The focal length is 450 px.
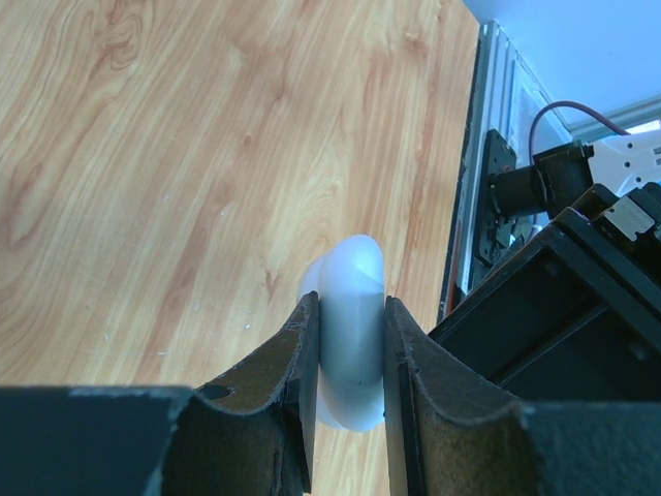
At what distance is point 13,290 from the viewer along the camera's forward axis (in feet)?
0.786

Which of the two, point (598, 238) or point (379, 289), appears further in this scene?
point (379, 289)

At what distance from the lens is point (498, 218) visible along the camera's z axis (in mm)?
572

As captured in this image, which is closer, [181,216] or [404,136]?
[181,216]

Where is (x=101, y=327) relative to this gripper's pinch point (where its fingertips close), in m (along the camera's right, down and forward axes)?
(-0.139, 0.027, 0.114)

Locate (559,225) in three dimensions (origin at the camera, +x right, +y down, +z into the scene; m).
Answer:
(0.060, -0.006, 0.113)

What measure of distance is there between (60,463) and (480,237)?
0.549 meters

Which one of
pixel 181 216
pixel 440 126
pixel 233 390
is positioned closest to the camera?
pixel 233 390

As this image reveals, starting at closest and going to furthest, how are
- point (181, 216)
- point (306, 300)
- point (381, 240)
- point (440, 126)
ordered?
point (306, 300) → point (181, 216) → point (381, 240) → point (440, 126)

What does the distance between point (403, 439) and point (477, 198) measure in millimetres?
504

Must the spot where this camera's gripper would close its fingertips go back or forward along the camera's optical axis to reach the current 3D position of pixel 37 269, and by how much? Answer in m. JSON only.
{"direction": "forward", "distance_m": 0.099}

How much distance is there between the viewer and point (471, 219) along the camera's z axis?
21.16 inches

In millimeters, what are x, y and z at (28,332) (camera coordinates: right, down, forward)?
(-157, 44, 240)

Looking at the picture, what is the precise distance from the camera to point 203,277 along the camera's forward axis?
1.014 ft

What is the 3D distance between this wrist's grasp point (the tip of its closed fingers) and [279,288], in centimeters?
20.4

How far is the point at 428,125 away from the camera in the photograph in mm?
519

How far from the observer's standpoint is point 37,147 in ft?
0.845

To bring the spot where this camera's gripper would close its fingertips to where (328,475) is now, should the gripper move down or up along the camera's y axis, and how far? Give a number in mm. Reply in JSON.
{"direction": "down", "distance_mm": 160}

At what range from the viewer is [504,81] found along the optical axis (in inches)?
26.75

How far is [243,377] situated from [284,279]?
0.270m

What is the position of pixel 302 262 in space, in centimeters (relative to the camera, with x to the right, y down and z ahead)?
(-2.2, 1.2, 36.6)

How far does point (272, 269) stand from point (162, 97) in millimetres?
142

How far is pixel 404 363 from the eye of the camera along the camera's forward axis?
0.306 ft

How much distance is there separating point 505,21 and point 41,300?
732 mm

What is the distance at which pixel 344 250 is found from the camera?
15.1 cm

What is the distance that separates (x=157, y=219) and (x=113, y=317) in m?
0.067

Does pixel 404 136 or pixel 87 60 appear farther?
pixel 404 136
